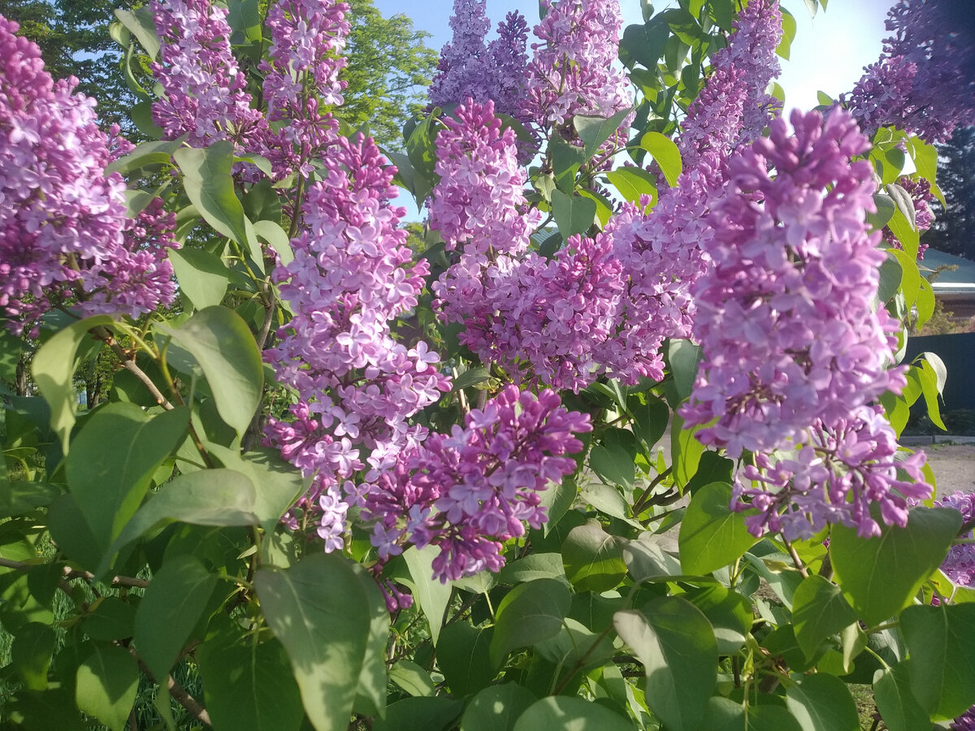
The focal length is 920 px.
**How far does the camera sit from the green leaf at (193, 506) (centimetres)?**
Somewhere near 32.7 cm.

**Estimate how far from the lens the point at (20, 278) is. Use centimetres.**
Roughly 43.5 cm from the viewpoint.

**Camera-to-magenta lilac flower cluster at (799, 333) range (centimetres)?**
About 31.0 cm.

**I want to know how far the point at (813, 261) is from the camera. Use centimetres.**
About 31.0 cm.

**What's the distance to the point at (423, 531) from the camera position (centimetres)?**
It's roughly 38.0 cm from the lens.

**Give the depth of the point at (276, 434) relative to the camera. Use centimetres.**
Looks like 42.6 cm.

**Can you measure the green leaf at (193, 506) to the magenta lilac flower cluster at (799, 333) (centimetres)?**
My estimate is 21.9 cm.

